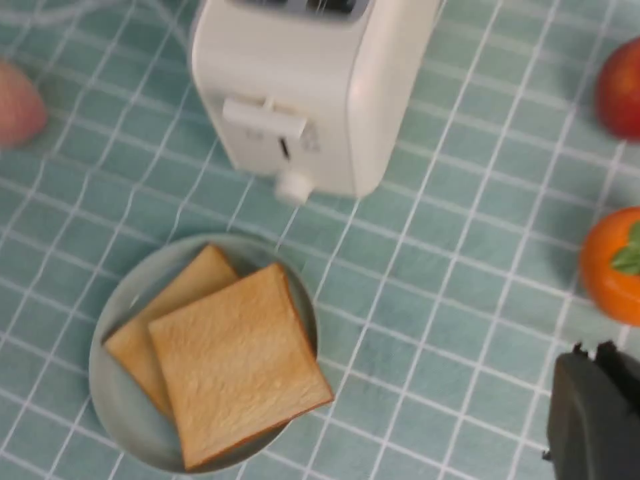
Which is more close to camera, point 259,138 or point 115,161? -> Point 259,138
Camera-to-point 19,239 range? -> Around 578 mm
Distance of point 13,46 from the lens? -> Around 650 mm
